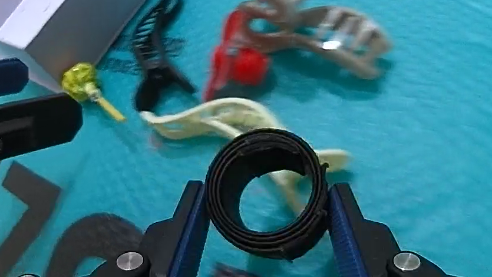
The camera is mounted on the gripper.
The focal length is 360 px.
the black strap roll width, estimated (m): 0.038
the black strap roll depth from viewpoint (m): 0.119
